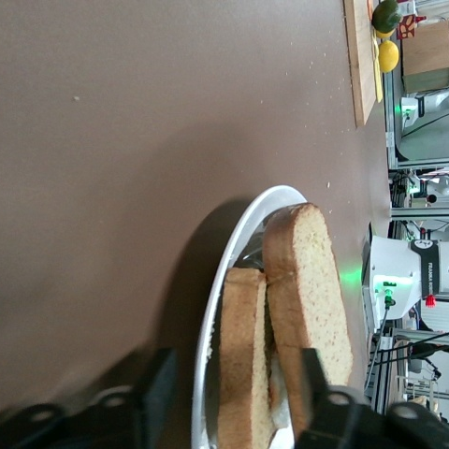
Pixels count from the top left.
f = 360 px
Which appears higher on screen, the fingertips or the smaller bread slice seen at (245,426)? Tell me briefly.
The fingertips are higher in the photo.
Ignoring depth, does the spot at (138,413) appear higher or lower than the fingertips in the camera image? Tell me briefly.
The spot at (138,413) is lower in the camera image.
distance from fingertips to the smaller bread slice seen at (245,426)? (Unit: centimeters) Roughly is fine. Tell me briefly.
Roughly 3 cm.
